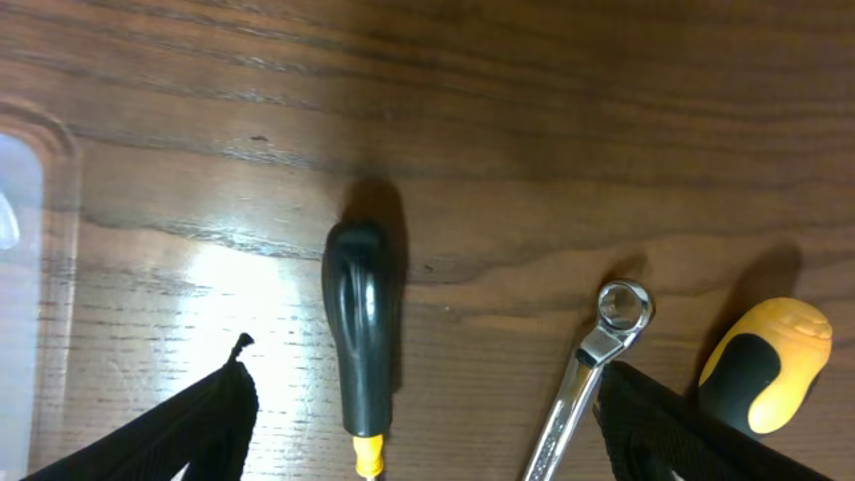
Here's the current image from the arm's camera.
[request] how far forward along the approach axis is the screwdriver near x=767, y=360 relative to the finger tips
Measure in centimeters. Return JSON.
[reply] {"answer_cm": 4.8}
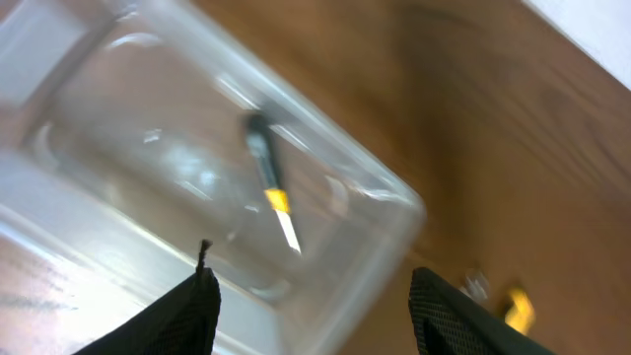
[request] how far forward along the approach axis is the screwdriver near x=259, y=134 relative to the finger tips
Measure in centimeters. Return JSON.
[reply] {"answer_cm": 24.6}
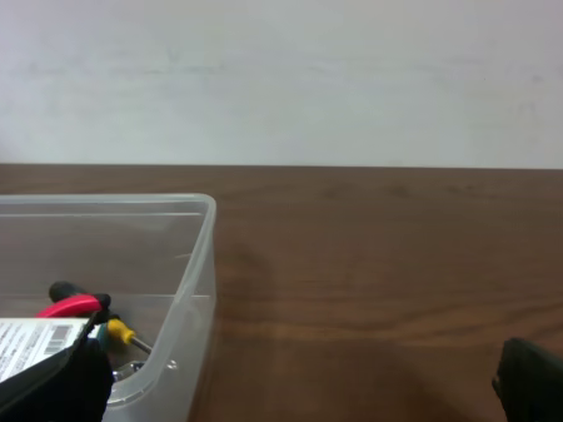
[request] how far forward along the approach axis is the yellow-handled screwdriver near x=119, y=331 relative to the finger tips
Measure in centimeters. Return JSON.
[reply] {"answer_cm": 18.0}
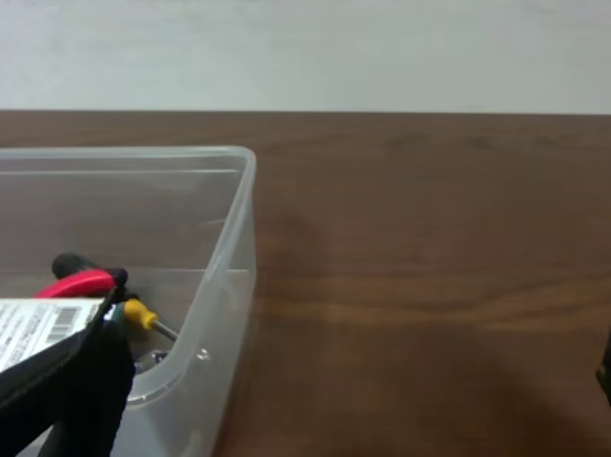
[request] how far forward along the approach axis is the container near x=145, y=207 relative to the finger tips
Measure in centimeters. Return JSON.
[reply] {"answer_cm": 23.5}
